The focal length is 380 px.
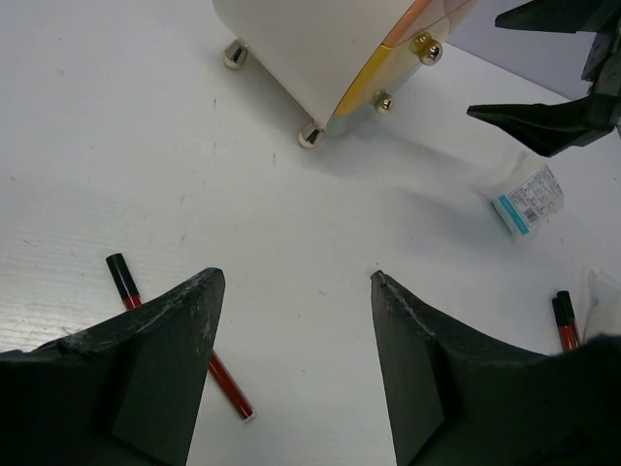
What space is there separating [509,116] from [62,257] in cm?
37.1

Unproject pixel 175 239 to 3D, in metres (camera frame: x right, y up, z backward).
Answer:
(-0.120, -0.002, -0.338)

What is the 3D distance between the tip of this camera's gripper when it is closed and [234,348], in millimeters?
204

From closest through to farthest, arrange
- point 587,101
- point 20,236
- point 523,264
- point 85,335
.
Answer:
point 85,335
point 587,101
point 20,236
point 523,264

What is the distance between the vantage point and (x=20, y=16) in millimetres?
350

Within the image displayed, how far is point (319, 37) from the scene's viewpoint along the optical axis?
11.28 inches

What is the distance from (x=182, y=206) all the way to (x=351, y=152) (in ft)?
0.693

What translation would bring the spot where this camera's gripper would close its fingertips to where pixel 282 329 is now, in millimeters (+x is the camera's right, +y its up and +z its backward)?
(-19, -69, -202)

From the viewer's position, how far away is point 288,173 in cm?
41.1

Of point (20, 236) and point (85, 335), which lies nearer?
point (85, 335)

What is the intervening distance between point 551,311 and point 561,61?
455mm

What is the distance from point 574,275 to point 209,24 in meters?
0.600

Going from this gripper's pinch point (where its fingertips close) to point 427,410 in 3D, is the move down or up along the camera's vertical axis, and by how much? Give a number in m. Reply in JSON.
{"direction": "down", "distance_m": 0.020}

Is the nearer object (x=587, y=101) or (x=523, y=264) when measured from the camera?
(x=587, y=101)

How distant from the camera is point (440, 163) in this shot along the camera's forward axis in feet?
1.694

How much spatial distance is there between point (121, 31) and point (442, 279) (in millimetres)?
441

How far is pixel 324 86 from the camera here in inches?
12.32

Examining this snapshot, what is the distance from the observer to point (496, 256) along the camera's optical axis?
500 millimetres

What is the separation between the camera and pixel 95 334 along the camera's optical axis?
0.272 ft

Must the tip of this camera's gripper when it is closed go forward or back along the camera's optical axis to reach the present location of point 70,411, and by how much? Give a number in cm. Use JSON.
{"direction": "back", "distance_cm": 9.0}

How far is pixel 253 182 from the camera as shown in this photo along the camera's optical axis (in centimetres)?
39.0

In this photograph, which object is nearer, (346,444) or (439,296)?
(346,444)

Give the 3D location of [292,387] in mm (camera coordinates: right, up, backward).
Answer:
(-16, -134, -336)

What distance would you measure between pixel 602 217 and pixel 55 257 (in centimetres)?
77.5

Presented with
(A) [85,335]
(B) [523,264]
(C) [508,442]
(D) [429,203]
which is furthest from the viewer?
(B) [523,264]

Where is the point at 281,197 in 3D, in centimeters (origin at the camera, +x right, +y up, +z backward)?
(-3.0, 4.1, -39.8)

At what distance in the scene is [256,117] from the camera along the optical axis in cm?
41.9
